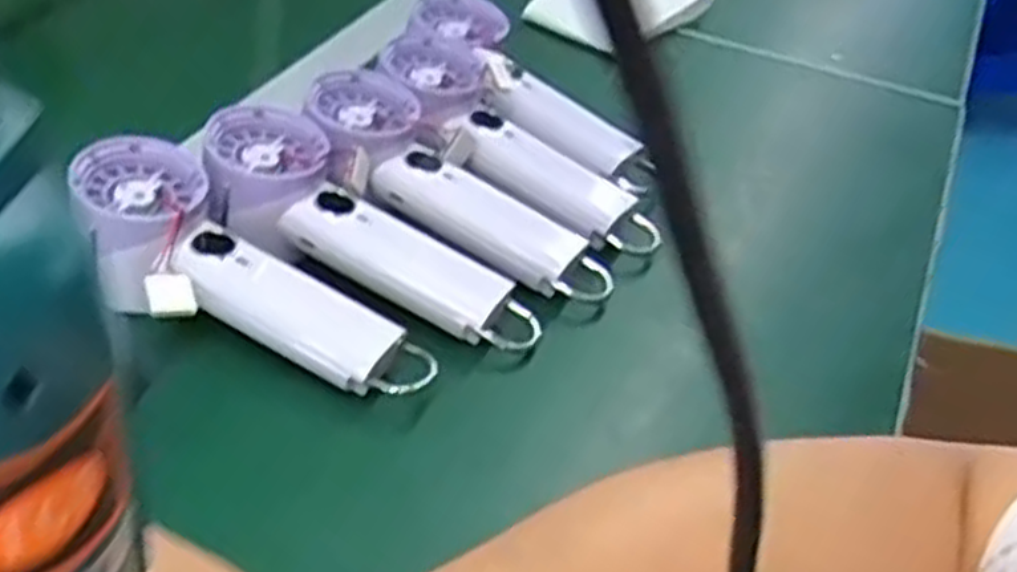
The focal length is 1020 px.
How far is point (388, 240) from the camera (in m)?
0.50
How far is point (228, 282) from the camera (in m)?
0.46
